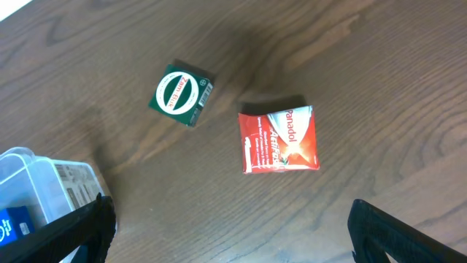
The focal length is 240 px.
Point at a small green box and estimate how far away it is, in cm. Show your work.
Pixel: (184, 90)
Edge pixels: (159, 83), (203, 105)
Apparent span = sqrt((203 - 159)**2 + (105 - 83)**2) = 49 px
Real span ~ 6.4 cm
Depth = focal length * real span / apparent span = 240 * 6.4 / 49 = 31.3 cm
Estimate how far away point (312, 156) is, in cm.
25.4
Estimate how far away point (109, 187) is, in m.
0.320
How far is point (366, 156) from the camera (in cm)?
27.4
